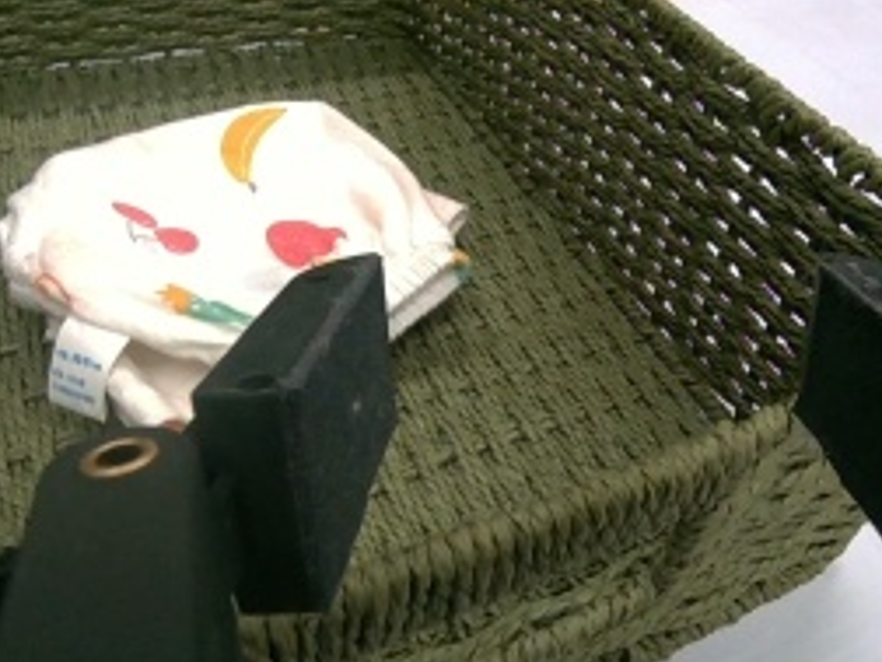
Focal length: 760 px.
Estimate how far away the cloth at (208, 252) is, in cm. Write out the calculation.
True size ≈ 13.3 cm
Edges: (49, 315), (411, 174)
Size in pixels = √((411 - 49)² + (315 - 174)²) = 388 px
Distance from the camera = focal length · true size / size in pixels = 760 · 13.3 / 388 = 26.1 cm
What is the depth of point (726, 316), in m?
0.252
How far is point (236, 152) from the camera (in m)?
0.303
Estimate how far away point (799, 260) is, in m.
0.218
